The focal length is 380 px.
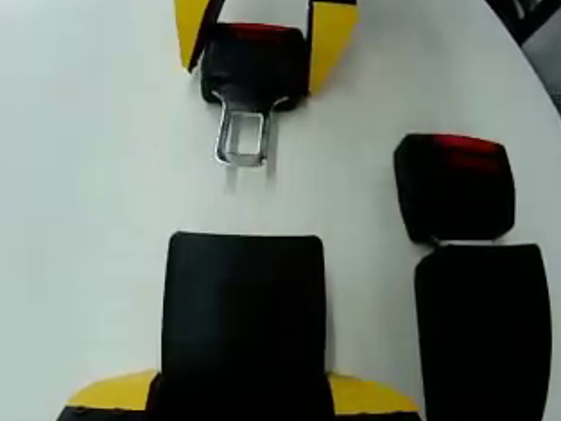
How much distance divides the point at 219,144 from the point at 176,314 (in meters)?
0.092

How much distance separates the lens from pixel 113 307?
0.443 feet

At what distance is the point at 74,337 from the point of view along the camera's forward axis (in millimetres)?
127

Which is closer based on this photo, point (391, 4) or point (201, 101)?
point (201, 101)

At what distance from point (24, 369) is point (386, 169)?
185 mm

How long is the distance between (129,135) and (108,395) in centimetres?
12.7

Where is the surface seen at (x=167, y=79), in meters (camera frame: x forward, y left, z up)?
(0.193, 0.061, 0.072)

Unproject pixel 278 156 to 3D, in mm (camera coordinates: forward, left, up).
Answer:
(176, 1, 25)

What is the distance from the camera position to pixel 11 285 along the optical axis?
0.131 metres

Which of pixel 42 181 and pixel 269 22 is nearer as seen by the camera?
pixel 42 181

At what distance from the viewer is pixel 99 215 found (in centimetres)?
15.2

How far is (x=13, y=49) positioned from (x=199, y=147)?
172mm

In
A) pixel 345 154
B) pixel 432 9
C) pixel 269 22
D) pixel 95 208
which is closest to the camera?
pixel 95 208

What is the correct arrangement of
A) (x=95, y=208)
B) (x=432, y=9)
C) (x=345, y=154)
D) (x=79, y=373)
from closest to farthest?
(x=79, y=373), (x=95, y=208), (x=345, y=154), (x=432, y=9)

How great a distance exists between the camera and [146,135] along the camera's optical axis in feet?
0.570

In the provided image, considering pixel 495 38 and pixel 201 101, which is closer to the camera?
pixel 201 101

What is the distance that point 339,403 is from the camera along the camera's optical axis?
89mm

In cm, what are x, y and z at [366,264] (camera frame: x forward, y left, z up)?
(15.6, -3.6, -2.3)

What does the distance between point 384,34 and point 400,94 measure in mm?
59

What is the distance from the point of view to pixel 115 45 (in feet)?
0.671

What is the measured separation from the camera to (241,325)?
0.331ft

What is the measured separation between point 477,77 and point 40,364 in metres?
0.296

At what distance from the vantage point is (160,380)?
0.308 feet
